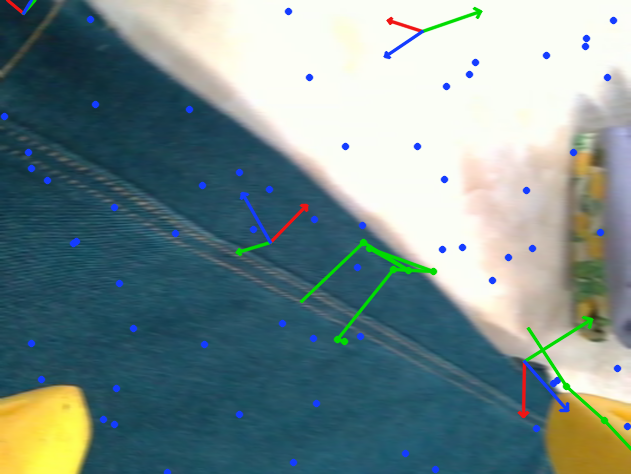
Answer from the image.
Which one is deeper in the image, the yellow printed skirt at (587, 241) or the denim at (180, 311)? the yellow printed skirt
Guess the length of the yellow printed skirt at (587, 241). 18.6 cm
